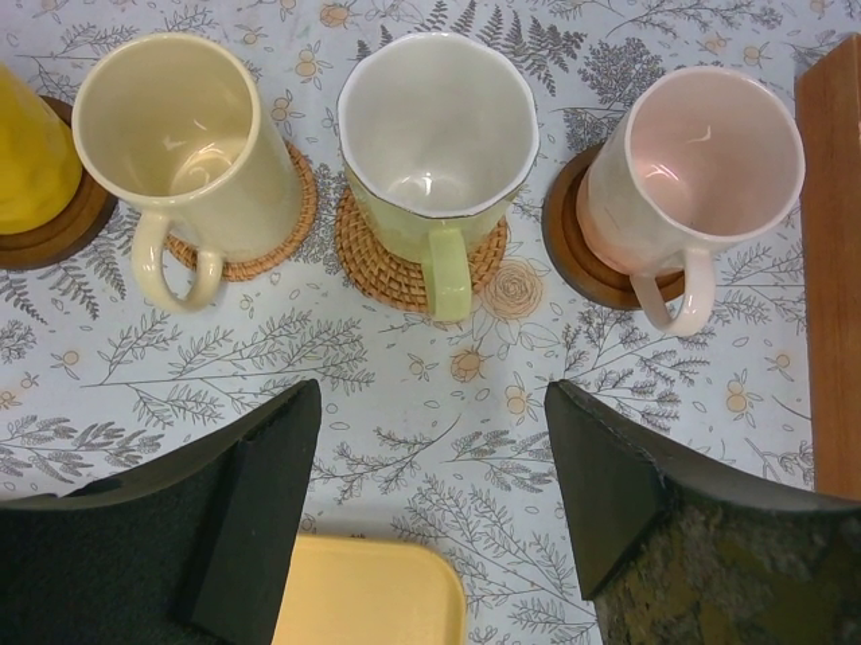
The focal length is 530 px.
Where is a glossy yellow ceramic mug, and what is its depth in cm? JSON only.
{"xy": [175, 135], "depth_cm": 28.7}
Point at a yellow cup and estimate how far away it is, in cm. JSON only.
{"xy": [41, 164], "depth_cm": 27.8}
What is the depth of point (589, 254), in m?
0.321
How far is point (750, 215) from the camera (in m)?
0.260
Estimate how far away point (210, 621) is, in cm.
8.0
